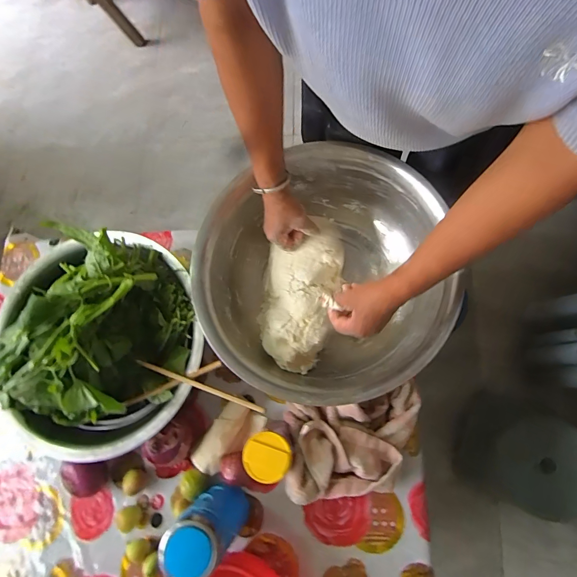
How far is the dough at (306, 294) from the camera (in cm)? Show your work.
Endpoints: (315, 216), (286, 371)
True size: about 27.1 cm
Apparent size = sqrt((315 - 286)^2 + (371 - 216)^2) = 158 px
Focal length: about 360 px
Distance = focal length * true size / apparent size = 360 * 27.1 / 158 = 61.7 cm
